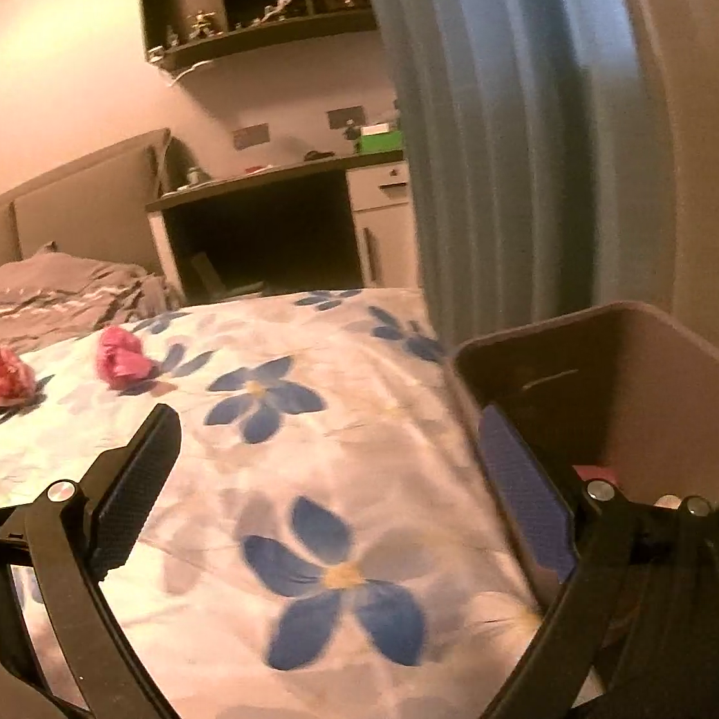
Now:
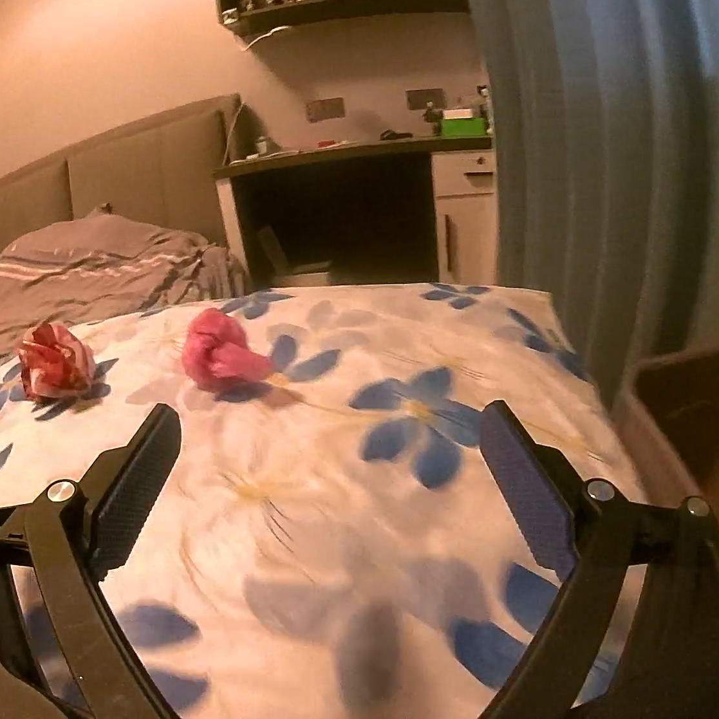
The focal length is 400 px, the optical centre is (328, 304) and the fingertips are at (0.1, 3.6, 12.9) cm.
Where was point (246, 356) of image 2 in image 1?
[139, 359]
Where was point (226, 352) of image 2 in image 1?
[122, 357]
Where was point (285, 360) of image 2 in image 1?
[174, 362]
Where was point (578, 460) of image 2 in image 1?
[394, 425]
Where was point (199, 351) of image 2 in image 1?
[105, 358]
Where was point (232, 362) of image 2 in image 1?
[127, 365]
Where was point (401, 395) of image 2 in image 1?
[246, 379]
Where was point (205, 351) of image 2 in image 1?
[109, 358]
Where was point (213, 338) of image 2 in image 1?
[114, 348]
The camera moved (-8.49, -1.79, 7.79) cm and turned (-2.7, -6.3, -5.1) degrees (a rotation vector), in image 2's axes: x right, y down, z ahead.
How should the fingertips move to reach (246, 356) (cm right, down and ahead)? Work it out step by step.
Match in image 1: (139, 359)
Lens distortion: too large to triangulate
Depth by eye ≈ 29.4 cm
Right of the camera = (x − centre x) × depth / focal length = (246 − 328) × 29.4 / 400 = -6.0 cm
Down from the camera = (y − centre y) × depth / focal length = (356 − 304) × 29.4 / 400 = 3.8 cm
Offset = (right, down, depth) − fingertips = (-6.0, 3.8, 29.4) − (0.1, 3.6, 12.9) = (-6.1, 0.2, 16.5) cm
Between the fingers? no
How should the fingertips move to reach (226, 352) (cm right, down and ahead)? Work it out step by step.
Match in image 1: (122, 357)
Lens distortion: too large to triangulate
Depth by eye ≈ 29.2 cm
Right of the camera ≈ -7.7 cm
Down from the camera ≈ 3.6 cm
Offset = (right, down, depth) − fingertips = (-7.7, 3.6, 29.2) − (0.1, 3.6, 12.9) = (-7.8, 0.0, 16.3) cm
Between the fingers? no
